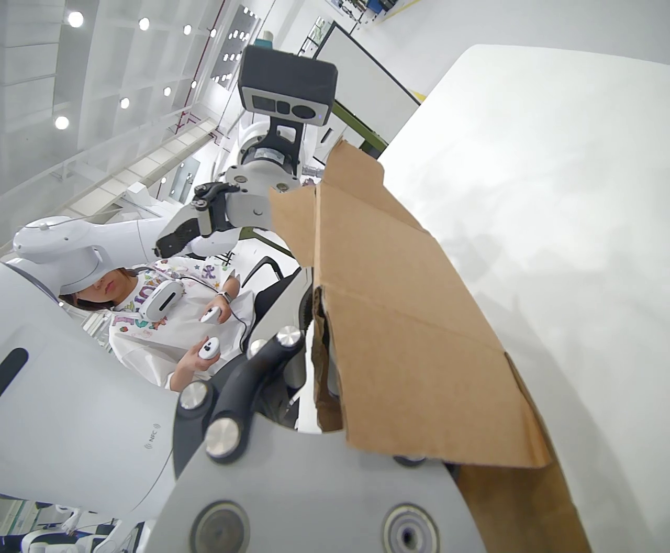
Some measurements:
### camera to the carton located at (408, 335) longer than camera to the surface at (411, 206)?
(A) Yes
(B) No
B

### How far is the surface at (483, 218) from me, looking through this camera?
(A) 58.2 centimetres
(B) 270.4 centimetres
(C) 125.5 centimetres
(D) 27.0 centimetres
D

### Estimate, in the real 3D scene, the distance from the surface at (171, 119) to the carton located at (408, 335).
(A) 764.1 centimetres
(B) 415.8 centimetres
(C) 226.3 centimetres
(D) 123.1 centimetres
A

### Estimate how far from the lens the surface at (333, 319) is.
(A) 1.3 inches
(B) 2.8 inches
B

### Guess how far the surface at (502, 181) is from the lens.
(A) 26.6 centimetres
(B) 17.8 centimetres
A

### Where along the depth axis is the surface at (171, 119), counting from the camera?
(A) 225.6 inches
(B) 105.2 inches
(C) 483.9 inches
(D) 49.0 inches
A

